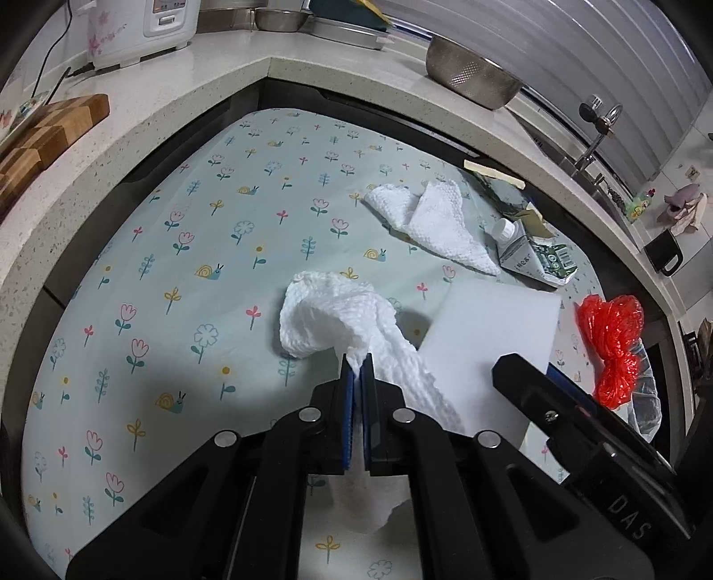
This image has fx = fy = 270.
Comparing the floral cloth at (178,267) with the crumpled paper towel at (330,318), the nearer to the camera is the crumpled paper towel.
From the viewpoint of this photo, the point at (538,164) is 0.374 m away.
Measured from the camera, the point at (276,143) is 0.289 m away.
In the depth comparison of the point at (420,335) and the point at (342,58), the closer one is the point at (420,335).
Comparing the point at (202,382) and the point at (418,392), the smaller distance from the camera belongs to the point at (418,392).
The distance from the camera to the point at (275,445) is 0.064 m.
